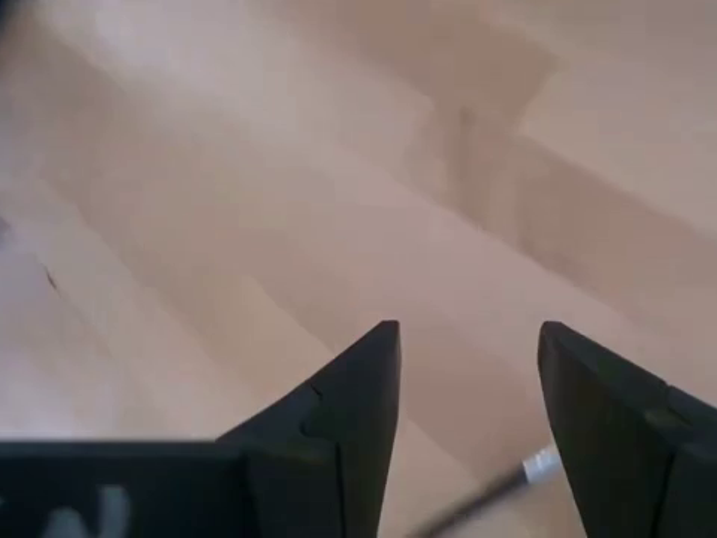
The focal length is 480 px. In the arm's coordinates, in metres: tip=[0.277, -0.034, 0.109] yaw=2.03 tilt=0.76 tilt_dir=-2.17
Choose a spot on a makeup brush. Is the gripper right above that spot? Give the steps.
Makeup brush: at (528, 471)
Where the gripper would land: (562, 376)
Offset right in the picture ≈ -0.017 m
Offset up in the picture ≈ -0.039 m
Picture right, in the arm's axes = (cos(yaw), sin(yaw)) = (cos(2.03), sin(2.03)) = (-0.443, 0.896)
Picture up, in the arm's axes = (-sin(yaw), cos(yaw)) = (-0.896, -0.443)
Move = offset right * picture right + offset up * picture up = -0.017 * (-0.443, 0.896) + (-0.039) * (-0.896, -0.443) = (0.042, 0.002) m
Goal = tip + move = (0.277, -0.034) + (0.042, 0.002) = (0.319, -0.032) m
Distance to move = sqrt(0.042^2 + 0.002^2) = 0.042 m
Lined up (within 0.02 m)? 0.042 >= 0.02, so no
